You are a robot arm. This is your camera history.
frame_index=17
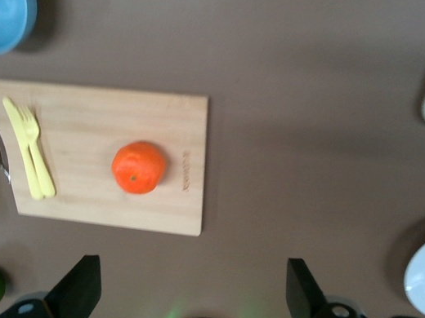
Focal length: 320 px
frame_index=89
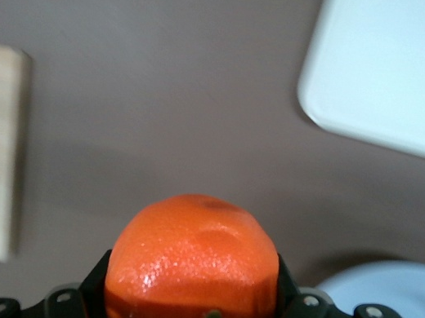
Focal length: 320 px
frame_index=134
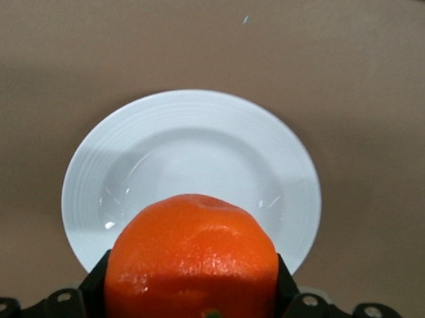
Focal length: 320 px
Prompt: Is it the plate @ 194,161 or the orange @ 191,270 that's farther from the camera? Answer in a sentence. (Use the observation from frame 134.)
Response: As for the plate @ 194,161 and the orange @ 191,270, the farther away is the plate.

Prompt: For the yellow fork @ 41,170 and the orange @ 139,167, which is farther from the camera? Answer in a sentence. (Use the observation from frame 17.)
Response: Between the yellow fork @ 41,170 and the orange @ 139,167, the object deeper in the scene is the yellow fork.

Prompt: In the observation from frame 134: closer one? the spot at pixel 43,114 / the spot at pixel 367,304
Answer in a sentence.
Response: The spot at pixel 43,114 and the spot at pixel 367,304 differ in depth, and the closer of them is the spot at pixel 367,304.

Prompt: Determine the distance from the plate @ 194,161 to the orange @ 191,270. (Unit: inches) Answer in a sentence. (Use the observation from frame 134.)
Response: In the real scene, the plate @ 194,161 and the orange @ 191,270 are separated by 6.9 inches, point to point.

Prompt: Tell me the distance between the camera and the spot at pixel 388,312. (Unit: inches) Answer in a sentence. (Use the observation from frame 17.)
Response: The camera sees the spot at pixel 388,312 at a depth of 23.0 inches.

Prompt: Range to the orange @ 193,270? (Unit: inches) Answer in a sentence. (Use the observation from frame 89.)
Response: The orange @ 193,270 sits 4.3 inches from the camera.

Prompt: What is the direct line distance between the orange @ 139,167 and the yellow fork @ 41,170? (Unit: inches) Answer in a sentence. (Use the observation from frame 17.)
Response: Going straight from the orange @ 139,167 to the yellow fork @ 41,170 covers 7.6 inches.

